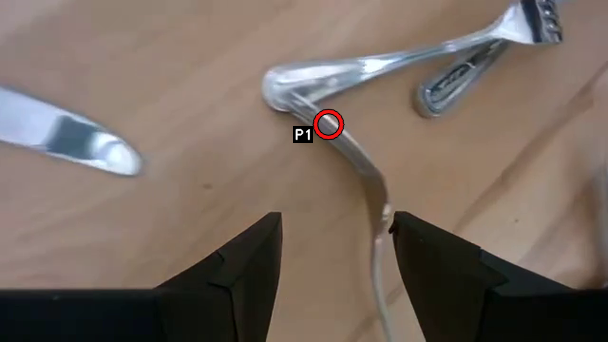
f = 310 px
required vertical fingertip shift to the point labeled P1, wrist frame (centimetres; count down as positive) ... -2.8
